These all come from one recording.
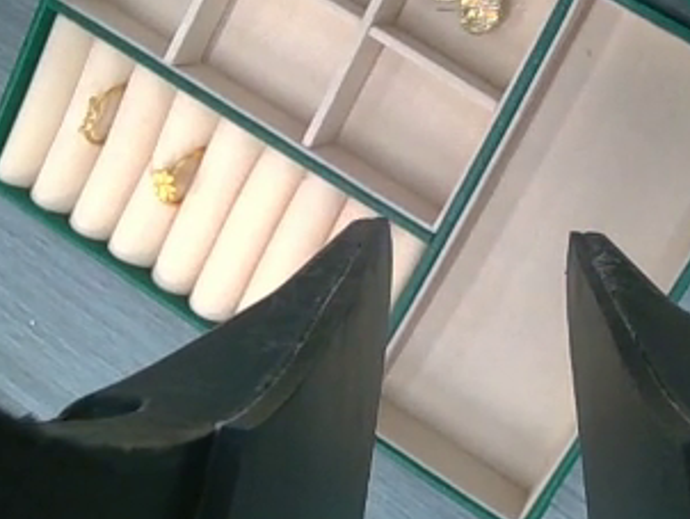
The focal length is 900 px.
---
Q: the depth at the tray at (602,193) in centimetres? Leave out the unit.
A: 25.4
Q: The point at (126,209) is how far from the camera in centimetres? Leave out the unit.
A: 30.1
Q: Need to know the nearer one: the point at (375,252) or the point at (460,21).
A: point at (375,252)
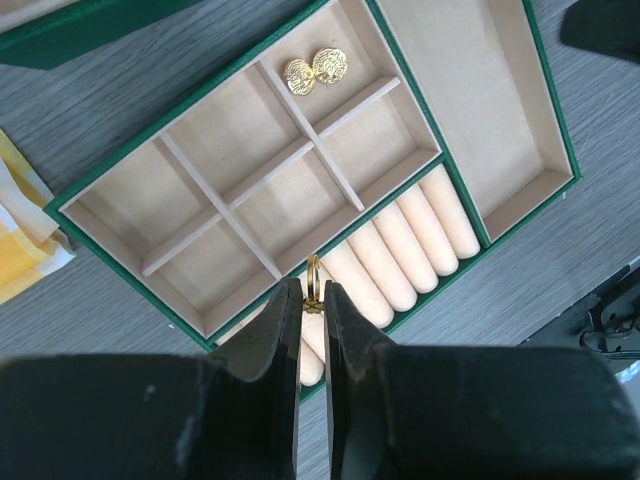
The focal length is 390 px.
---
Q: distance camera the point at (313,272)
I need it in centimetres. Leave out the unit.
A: 13.9
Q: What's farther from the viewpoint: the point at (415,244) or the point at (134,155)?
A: point at (415,244)
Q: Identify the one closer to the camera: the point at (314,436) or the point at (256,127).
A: point at (256,127)
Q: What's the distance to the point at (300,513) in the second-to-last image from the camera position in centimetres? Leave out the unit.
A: 8.8
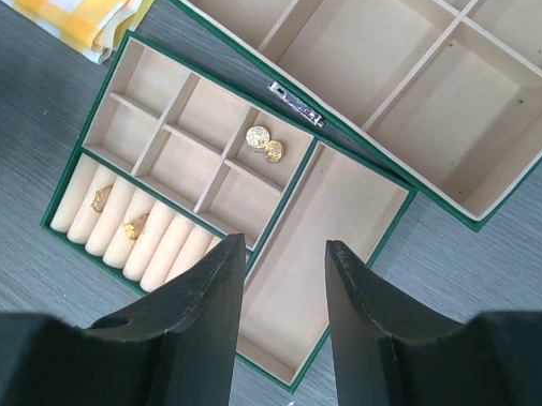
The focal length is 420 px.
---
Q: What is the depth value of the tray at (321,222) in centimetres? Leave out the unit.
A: 27.6
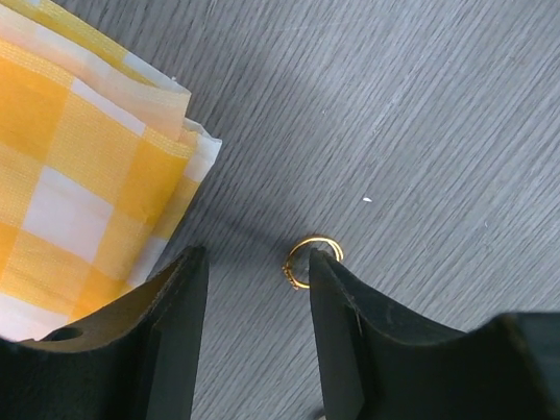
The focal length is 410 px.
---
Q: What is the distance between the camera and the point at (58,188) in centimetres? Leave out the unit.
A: 12.7
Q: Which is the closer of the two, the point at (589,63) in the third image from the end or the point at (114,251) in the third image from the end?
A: point at (114,251) in the third image from the end
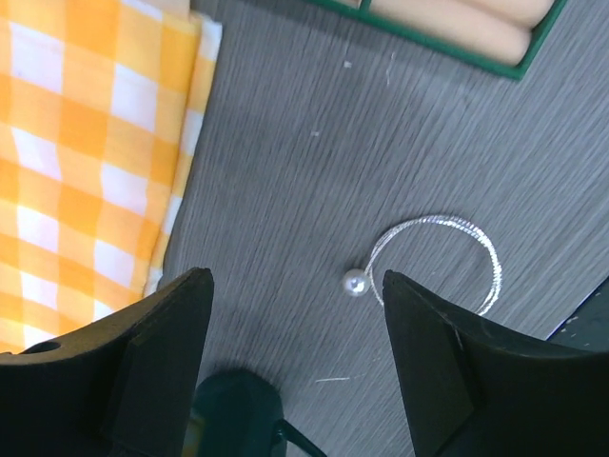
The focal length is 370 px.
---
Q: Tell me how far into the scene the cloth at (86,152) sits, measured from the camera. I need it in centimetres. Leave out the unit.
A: 19.7
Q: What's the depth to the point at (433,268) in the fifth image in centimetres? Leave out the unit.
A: 20.9
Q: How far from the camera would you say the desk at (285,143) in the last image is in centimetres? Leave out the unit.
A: 18.8
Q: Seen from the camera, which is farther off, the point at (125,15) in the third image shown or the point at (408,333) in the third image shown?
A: point at (125,15) in the third image shown
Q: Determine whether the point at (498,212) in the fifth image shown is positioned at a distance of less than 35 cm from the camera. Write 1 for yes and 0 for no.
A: 1
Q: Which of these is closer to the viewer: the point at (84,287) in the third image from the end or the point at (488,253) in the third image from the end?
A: point at (488,253) in the third image from the end
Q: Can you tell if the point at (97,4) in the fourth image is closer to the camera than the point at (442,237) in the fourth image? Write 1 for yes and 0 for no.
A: 1
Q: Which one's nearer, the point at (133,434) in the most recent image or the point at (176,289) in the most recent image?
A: point at (133,434) in the most recent image
